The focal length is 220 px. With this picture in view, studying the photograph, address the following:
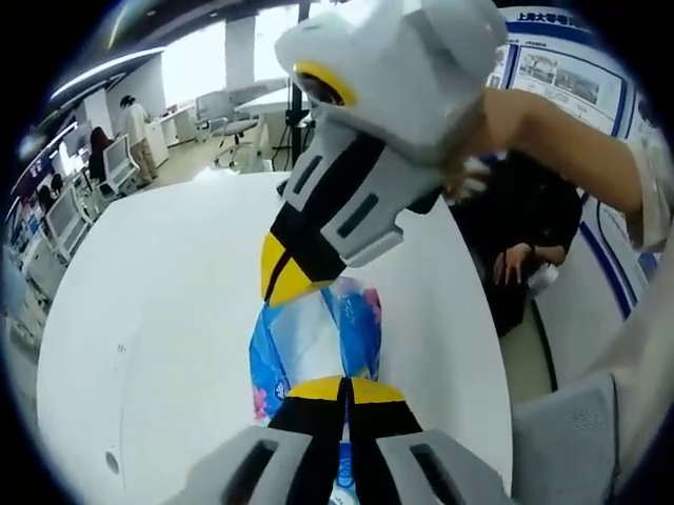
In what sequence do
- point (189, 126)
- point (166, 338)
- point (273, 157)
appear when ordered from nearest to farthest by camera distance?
1. point (166, 338)
2. point (273, 157)
3. point (189, 126)

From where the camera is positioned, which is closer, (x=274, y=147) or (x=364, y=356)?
(x=364, y=356)

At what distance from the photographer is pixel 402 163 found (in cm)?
8.5

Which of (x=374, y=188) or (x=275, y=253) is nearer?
(x=374, y=188)

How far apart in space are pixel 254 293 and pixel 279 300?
0.182m

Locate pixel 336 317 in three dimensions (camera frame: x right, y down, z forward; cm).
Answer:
(-0.7, 2.7, 13.9)

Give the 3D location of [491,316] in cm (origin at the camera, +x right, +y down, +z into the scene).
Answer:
(23.0, 6.7, 29.7)

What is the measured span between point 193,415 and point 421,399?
280 mm

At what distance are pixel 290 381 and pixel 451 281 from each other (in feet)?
0.972

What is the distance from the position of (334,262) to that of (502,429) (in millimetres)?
315

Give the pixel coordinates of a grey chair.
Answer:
(570, 431)

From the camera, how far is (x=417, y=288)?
31.8cm

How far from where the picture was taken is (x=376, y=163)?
0.303 ft

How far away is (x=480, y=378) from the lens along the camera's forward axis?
23.7 centimetres

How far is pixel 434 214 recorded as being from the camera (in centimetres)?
43.9

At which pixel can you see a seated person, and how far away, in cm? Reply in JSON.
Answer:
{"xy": [527, 242], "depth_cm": 58.7}

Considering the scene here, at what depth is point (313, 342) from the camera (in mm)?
136

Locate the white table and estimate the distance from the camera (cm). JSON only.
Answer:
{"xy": [158, 316], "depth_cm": 25.0}

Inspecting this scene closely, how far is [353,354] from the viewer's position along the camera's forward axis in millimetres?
129

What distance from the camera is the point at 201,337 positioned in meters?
0.244
